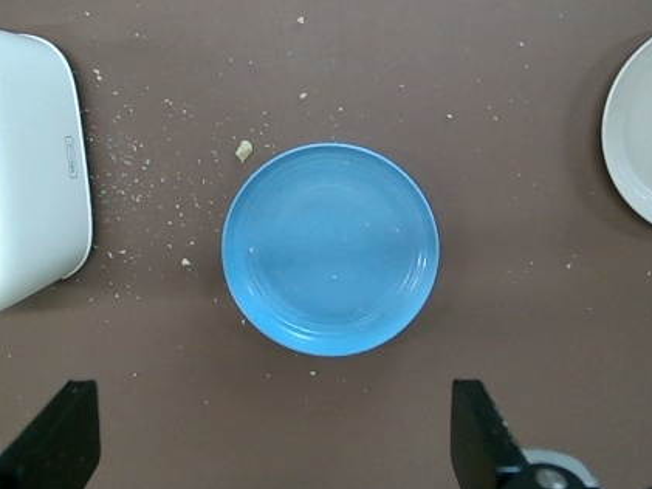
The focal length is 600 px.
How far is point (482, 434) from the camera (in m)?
0.121
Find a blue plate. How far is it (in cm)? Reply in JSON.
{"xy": [332, 248], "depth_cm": 56.4}
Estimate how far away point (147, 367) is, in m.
0.587
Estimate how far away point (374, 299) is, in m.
0.565
